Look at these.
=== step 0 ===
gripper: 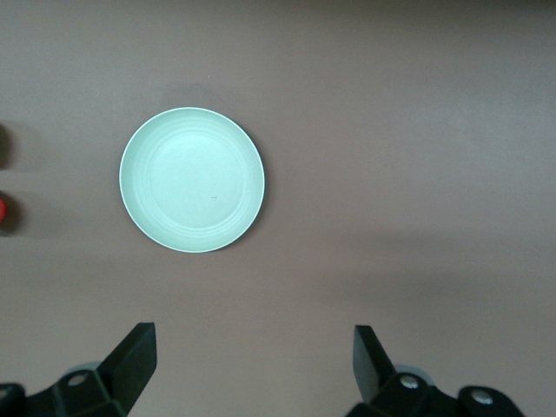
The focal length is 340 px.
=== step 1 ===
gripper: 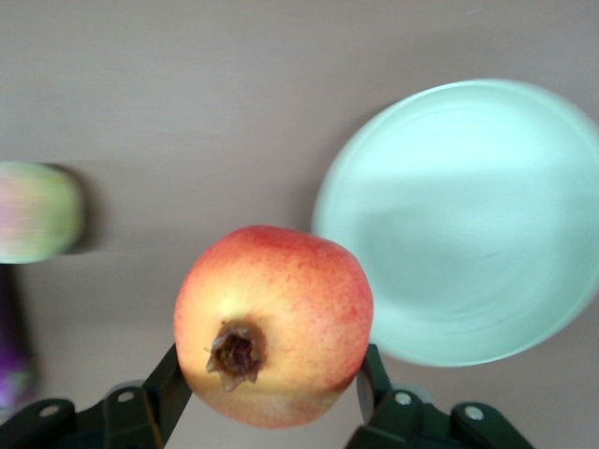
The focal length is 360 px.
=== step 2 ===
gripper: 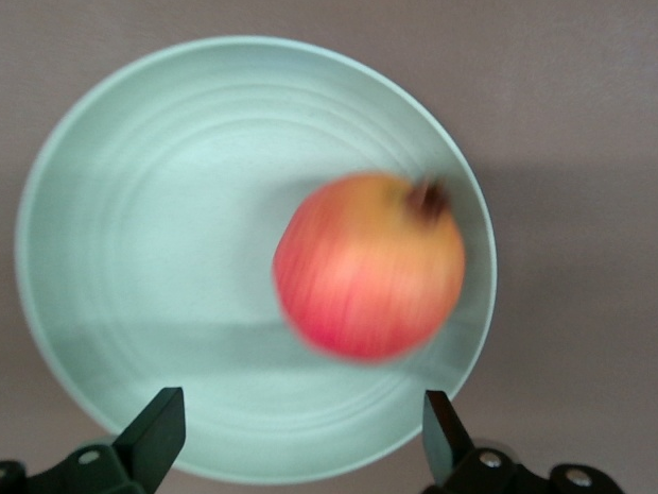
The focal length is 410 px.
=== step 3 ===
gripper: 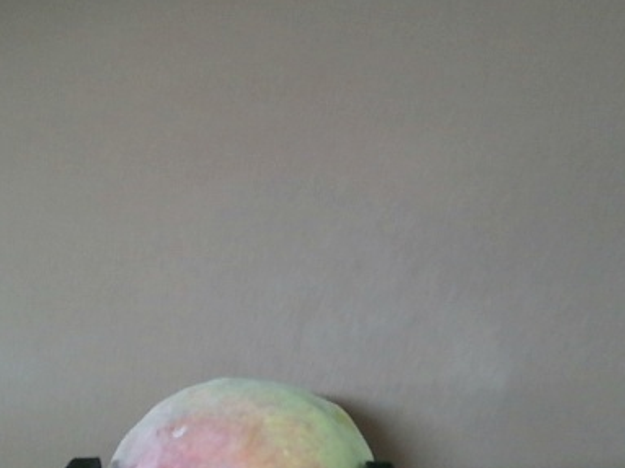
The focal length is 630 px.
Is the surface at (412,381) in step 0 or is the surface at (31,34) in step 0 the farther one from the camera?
Checking the surface at (412,381) in step 0 against the surface at (31,34) in step 0, the farther from the camera turns out to be the surface at (31,34) in step 0.
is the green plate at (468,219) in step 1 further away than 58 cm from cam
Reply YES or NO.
NO
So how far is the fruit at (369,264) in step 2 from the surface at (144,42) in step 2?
As the crow flies, the fruit at (369,264) in step 2 to the surface at (144,42) in step 2 is 15.0 cm.
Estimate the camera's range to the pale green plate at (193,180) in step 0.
Measured from the camera, the pale green plate at (193,180) in step 0 is 54.2 cm away.
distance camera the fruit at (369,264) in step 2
The camera sees the fruit at (369,264) in step 2 at a depth of 15.5 cm.
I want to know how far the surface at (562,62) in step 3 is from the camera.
The camera sees the surface at (562,62) in step 3 at a depth of 20.7 cm.
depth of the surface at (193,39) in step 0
Relative to the camera, the surface at (193,39) in step 0 sits at a depth of 51.4 cm.
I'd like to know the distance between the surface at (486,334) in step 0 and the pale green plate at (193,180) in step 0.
The distance from the surface at (486,334) in step 0 to the pale green plate at (193,180) in step 0 is 57.0 cm.
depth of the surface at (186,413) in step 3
The camera sees the surface at (186,413) in step 3 at a depth of 14.8 cm.
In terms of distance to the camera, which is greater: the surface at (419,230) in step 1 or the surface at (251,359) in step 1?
Measured from the camera, the farther of the surface at (419,230) in step 1 and the surface at (251,359) in step 1 is the surface at (419,230) in step 1.
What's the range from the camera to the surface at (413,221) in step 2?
Relative to the camera, the surface at (413,221) in step 2 sits at a depth of 16.3 cm.
